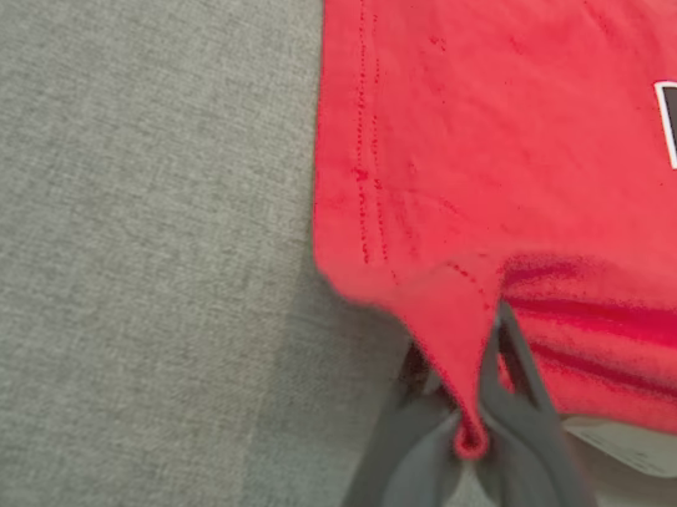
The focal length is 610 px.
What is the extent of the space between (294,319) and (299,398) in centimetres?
1.8

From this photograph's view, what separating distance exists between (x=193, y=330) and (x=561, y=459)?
0.088 meters

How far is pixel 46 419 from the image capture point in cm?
12.2

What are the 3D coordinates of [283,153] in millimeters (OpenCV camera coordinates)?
(-13, -25, 162)

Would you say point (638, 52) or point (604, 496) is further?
point (638, 52)

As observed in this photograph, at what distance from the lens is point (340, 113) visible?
173mm

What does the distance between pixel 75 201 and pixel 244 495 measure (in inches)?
2.80

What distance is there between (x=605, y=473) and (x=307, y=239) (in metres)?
0.100

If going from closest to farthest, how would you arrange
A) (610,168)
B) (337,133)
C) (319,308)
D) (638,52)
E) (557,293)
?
(557,293) < (319,308) < (337,133) < (610,168) < (638,52)

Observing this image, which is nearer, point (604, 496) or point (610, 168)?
point (604, 496)

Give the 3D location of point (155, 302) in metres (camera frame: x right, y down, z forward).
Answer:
(-0.037, 0.010, 0.135)

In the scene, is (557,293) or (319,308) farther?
(319,308)

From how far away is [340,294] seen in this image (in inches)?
5.68

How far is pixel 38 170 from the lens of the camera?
140 millimetres

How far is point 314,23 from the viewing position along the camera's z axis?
0.189 meters

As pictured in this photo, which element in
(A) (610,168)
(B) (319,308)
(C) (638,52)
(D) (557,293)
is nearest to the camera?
(D) (557,293)

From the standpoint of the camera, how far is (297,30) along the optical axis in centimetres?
18.5

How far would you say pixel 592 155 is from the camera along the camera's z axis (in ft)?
0.659

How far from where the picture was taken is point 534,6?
0.759 ft

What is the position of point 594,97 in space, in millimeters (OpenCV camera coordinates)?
(96, -59, 219)

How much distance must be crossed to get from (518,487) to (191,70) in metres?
0.134

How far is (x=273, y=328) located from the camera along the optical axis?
0.462ft

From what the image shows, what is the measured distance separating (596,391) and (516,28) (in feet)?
0.507
